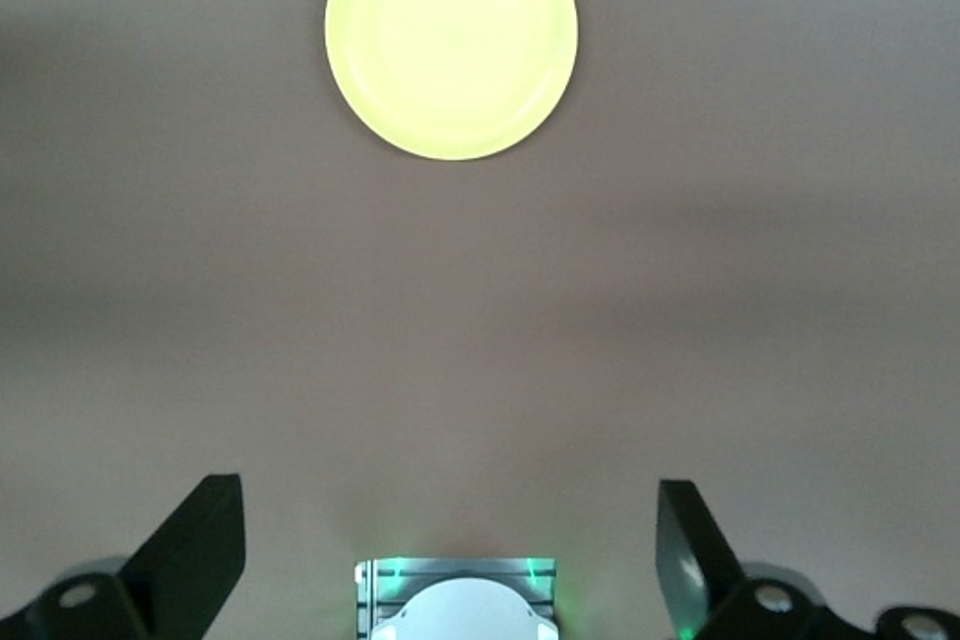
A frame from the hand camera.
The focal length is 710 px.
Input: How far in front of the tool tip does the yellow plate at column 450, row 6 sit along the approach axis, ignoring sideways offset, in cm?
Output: 38.1cm
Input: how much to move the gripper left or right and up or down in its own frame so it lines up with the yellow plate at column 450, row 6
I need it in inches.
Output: left 1.0in, up 7.5in
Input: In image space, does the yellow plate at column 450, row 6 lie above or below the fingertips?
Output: above
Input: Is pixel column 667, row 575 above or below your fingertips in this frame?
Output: below
